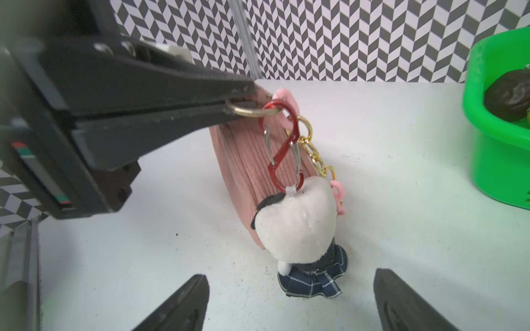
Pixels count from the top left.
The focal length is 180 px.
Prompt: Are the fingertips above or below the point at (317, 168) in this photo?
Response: Below

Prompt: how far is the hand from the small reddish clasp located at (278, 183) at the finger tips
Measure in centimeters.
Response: Approximately 5.3 centimeters

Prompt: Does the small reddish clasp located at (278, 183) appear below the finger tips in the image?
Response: No

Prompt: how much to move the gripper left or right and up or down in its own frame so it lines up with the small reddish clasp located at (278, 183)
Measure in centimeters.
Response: 0.1 centimeters to the right, 2.6 centimeters up

